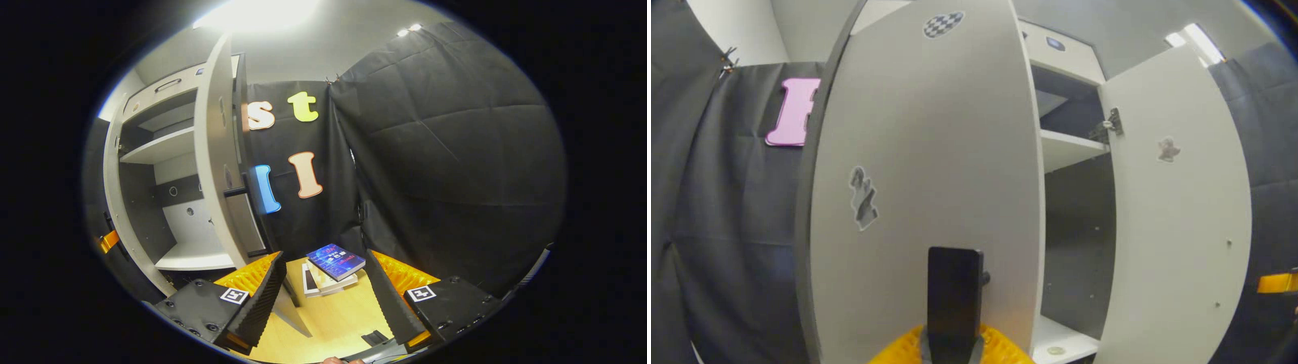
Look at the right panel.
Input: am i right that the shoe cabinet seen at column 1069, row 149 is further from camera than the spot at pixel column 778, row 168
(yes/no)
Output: No
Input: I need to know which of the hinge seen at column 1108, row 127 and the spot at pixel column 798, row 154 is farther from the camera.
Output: spot at pixel column 798, row 154
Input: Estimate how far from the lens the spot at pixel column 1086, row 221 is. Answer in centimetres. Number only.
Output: 47.3
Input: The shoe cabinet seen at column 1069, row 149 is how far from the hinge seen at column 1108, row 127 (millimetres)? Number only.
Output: 90
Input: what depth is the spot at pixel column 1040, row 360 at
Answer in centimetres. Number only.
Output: 33.6
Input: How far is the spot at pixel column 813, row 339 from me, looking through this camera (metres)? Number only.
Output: 0.213
